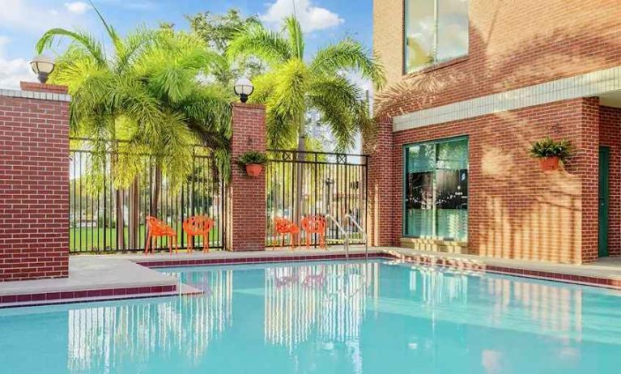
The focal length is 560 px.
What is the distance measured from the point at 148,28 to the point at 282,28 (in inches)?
116

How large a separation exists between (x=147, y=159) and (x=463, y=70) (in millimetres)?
6285

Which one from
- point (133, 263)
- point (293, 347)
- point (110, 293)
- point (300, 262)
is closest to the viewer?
point (293, 347)

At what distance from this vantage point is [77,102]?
30.7 feet

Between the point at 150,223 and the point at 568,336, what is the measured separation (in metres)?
7.01

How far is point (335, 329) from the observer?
15.8 feet

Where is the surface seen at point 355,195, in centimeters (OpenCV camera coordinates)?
(102, 20, 1284)

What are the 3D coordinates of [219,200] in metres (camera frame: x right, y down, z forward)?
(-1.82, 0.27, 11.09)

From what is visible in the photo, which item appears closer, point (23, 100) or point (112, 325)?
point (112, 325)

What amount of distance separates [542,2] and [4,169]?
8.32 meters

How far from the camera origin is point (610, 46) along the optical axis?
8.05m

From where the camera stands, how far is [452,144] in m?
11.1

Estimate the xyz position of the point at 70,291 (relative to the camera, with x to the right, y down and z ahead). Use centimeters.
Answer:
(-257, 113, 599)

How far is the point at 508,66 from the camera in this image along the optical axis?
9750 mm

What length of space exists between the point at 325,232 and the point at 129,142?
4.45 metres

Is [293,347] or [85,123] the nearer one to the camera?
[293,347]

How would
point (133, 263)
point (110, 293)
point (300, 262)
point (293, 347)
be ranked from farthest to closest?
1. point (300, 262)
2. point (133, 263)
3. point (110, 293)
4. point (293, 347)

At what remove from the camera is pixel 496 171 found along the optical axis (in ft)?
32.7

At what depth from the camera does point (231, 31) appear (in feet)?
64.8

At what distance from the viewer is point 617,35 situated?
795 centimetres

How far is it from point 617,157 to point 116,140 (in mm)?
8800

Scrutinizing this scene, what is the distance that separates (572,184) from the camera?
28.2 feet

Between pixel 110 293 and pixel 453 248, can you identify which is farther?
pixel 453 248
